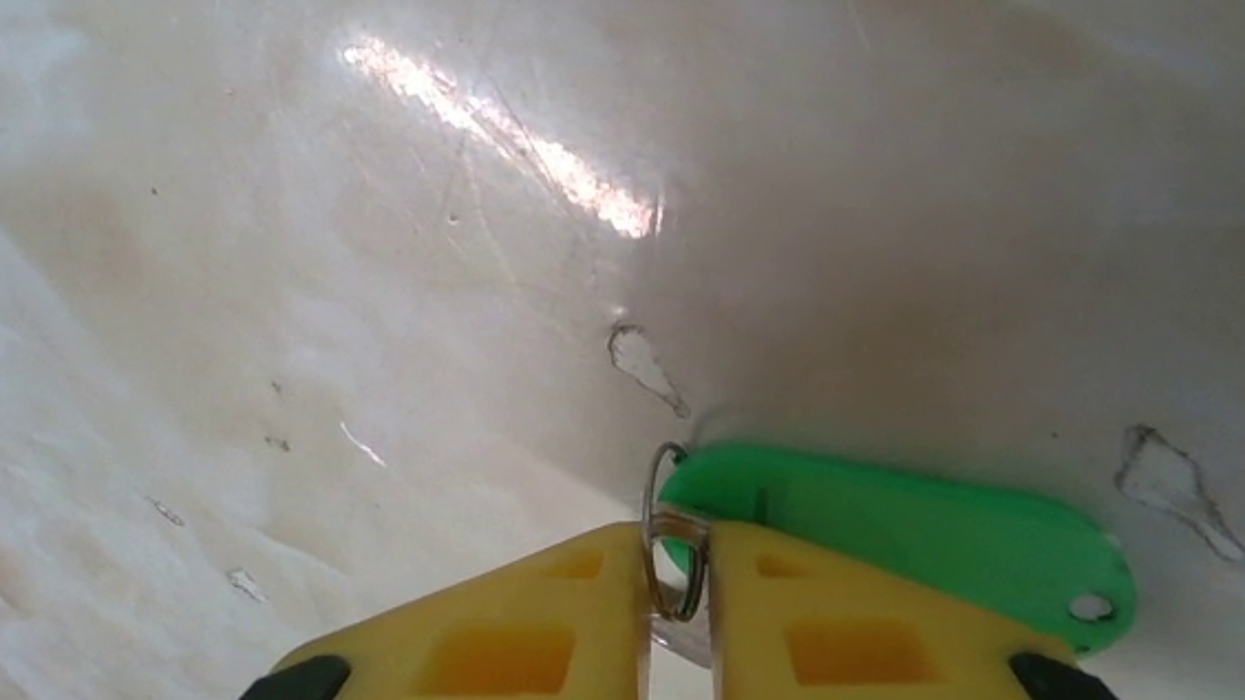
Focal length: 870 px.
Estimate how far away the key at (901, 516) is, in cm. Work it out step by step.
Real span ≈ 4.5 cm
Edges: (704, 446), (1134, 600)
Span in the image = √((1134 − 704)² + (600 − 446)²) = 457 px
Depth = focal length × real span / span in the image = 870 × 4.5 / 457 = 8.6 cm
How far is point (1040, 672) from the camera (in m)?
0.06
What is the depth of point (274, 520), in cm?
12.2
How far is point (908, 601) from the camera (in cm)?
7.2
